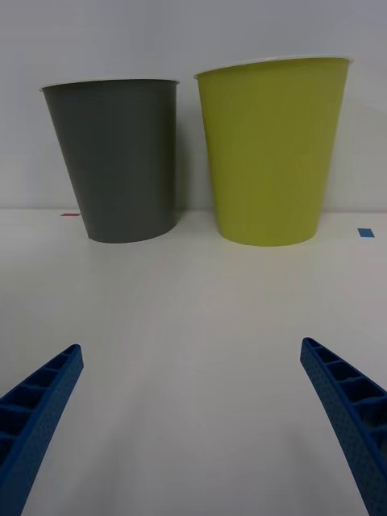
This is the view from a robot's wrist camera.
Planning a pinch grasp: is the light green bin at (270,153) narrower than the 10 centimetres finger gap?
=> no
